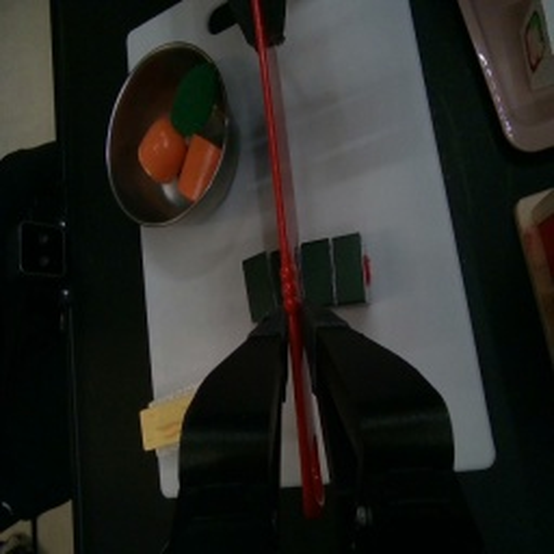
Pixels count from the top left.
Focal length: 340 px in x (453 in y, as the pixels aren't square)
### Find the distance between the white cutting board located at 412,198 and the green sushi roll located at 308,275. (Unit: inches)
Around 3.9 in.

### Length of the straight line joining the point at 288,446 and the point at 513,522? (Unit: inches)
approx 6.1 in

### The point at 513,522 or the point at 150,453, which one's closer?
The point at 513,522, by the look of it.

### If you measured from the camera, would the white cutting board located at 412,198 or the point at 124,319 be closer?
Pretty sure it's the white cutting board located at 412,198.

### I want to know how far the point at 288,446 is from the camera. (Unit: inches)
It's 10.7 in away.

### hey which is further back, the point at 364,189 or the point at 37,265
The point at 37,265.

